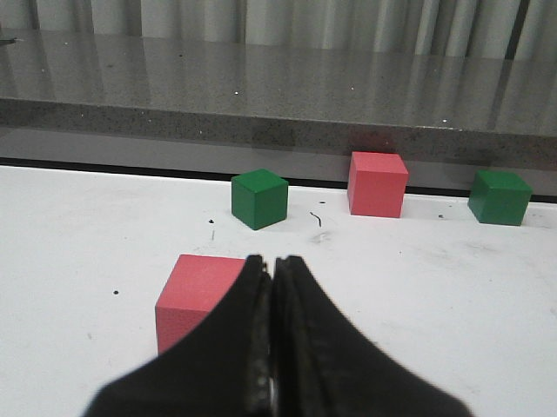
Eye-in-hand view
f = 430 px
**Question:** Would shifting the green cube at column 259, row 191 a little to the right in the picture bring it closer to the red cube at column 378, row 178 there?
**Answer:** yes

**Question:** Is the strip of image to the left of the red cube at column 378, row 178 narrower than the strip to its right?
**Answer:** no

